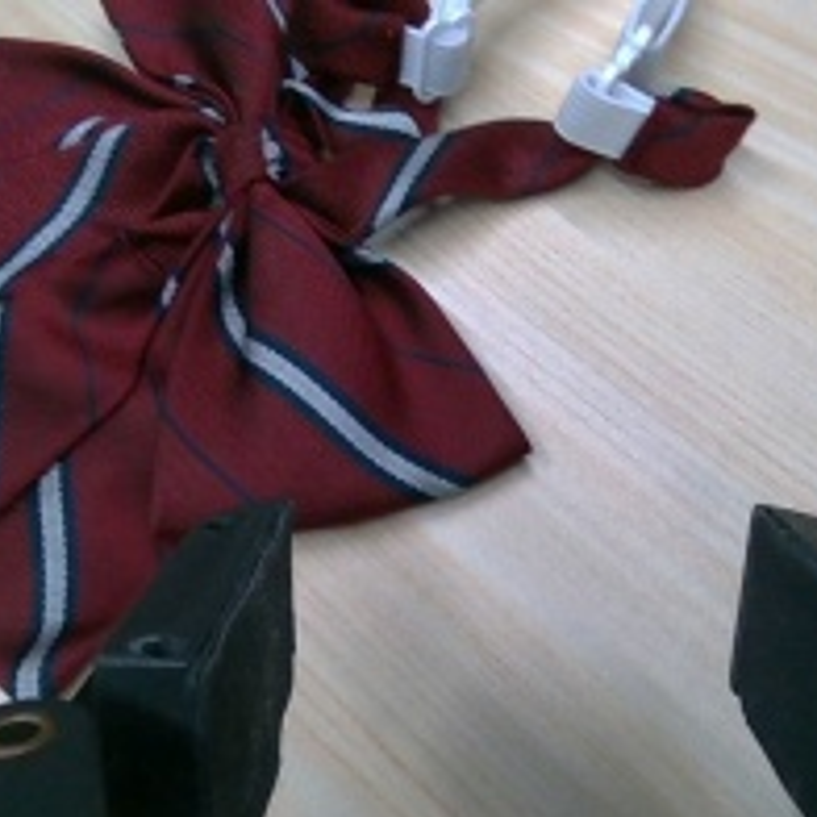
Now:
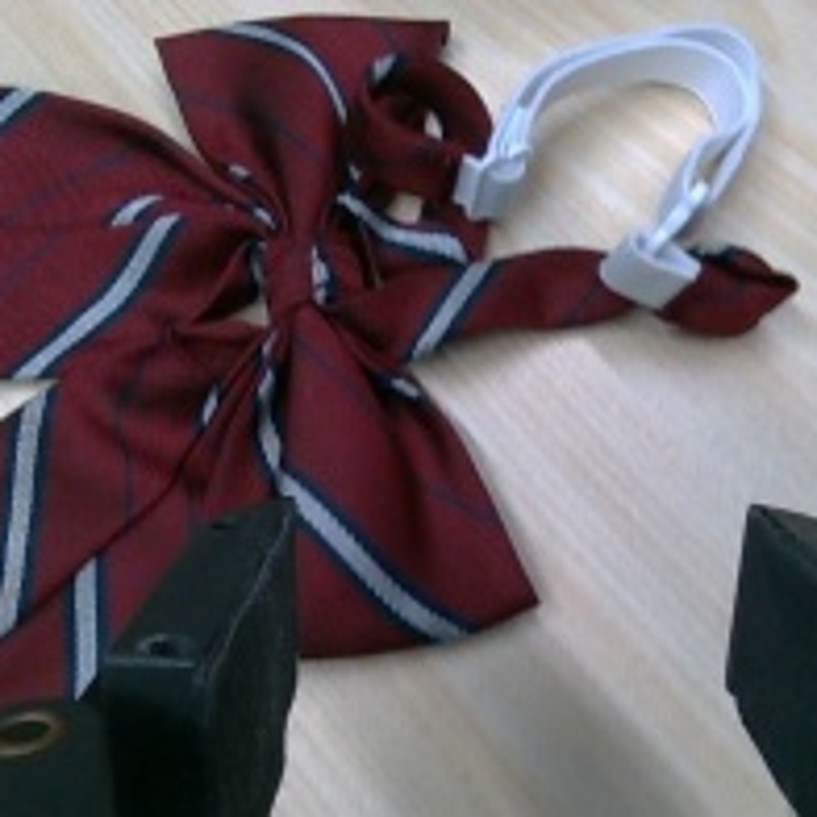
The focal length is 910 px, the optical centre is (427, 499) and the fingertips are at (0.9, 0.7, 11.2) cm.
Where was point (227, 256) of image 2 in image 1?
[177, 155]
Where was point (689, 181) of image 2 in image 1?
[633, 27]
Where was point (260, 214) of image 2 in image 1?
[208, 112]
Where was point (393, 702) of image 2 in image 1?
[389, 567]
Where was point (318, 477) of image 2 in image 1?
[288, 342]
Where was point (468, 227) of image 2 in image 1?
[419, 108]
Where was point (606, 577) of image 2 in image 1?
[599, 423]
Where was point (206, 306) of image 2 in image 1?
[159, 204]
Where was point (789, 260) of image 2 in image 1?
[742, 100]
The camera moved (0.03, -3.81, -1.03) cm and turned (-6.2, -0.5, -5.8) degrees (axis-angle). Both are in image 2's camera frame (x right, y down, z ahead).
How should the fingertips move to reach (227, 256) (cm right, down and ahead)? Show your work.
Match in image 1: (177, 155)
Lens distortion: small
Corrected for the turn = (177, 155) rotated by (6.2, 0.5, 5.8) degrees = (216, 13)
Shift in y = 13 − 256 = -243 px
Pixels from centre = 13 − 499 = -486 px
Depth = (focal length × move down − pixels from centre × move ahead) ÷ shift = (910 × (-3.81) − (-486) × (-1.03)) ÷ (-243) = (-3467.1 − 500.58) ÷ (-243) = -3967.68 ÷ (-243) = 16.3 cm
Right of the camera = (x − centre x) × depth ÷ focal length = (227 − 427) × 16.3 ÷ 910 = -3.6 cm
Down from the camera = (y − centre y) × depth ÷ focal length = (256 − 499) × 16.3 ÷ 910 = -4.4 cm
From the fingertips = (right, down, depth) − fingertips = (-3.6, -4.4, 16.3) − (0.9, 0.7, 11.2) = (-4.5, -5.1, 5.1) cm
Is that point where the fingertips would close? no
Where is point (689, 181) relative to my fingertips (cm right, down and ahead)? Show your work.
Match in image 1: (633, 27)
Lens distortion: small
Corrected for the turn = (633, 27) rotated by (6.2, 0.5, 5.8) degrees = (710, -81)
Shift in y = -81 − 181 = -262 px
Pixels from centre = -81 − 499 = -580 px
Depth = (focal length × move down − pixels from centre × move ahead) ÷ shift = (910 × (-3.81) − (-580) × (-1.03)) ÷ (-262) = (-3467.1 − 597.4) ÷ (-262) = -4064.5 ÷ (-262) = 15.5 cm
Right of the camera = (x − centre x) × depth ÷ focal length = (689 − 427) × 15.5 ÷ 910 = 4.5 cm
Down from the camera = (y − centre y) × depth ÷ focal length = (181 − 499) × 15.5 ÷ 910 = -5.4 cm
From the fingertips = (right, down, depth) − fingertips = (4.5, -5.4, 15.5) − (0.9, 0.7, 11.2) = (3.6, -6.1, 4.3) cm
Is that point where the fingertips would close? no
